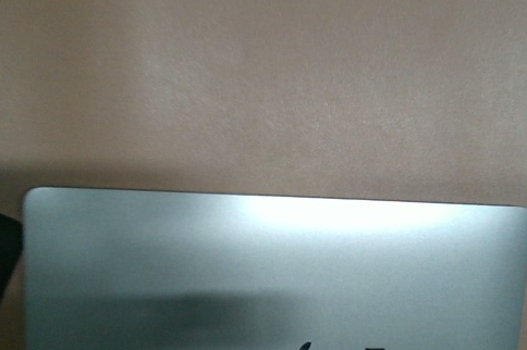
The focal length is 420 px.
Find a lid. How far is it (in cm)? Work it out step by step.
Pixel: (277, 261)
Endpoints: (25, 319), (517, 340)
Apparent size = √((517 − 25)² + (340 − 319)²) = 492 px
Actual size ≈ 30.5 cm
Depth = focal length × actual size ÷ apparent size = 420 × 30.5 ÷ 492 = 26.0 cm
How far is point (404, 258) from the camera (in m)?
0.26
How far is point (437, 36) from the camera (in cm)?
25.5
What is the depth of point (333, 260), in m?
0.25
